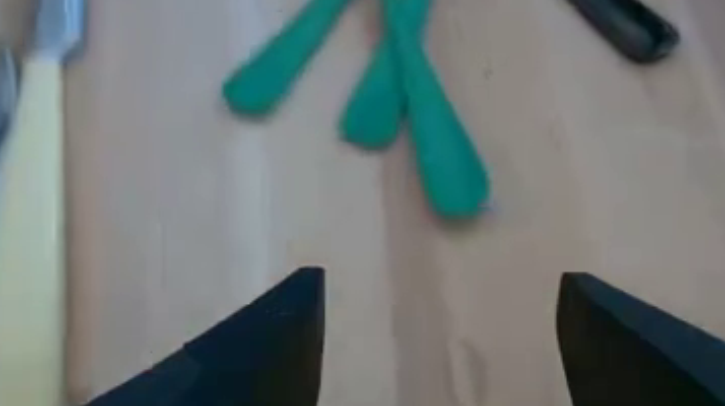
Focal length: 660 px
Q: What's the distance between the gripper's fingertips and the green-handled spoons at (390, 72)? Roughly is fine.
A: Approximately 0.12 m
